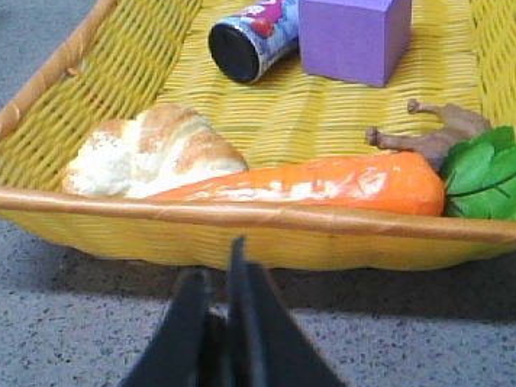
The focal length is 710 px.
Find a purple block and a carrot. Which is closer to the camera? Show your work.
Purple block: at (355, 7), depth ≈ 44.7 cm
Carrot: at (394, 181), depth ≈ 29.9 cm
Comparison: 29.9 < 44.7
Closer to the camera: carrot
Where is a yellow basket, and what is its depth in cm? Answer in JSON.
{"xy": [494, 50], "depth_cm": 45.2}
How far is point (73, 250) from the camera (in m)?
0.381
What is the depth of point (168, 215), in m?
0.296
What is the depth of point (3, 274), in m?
0.371
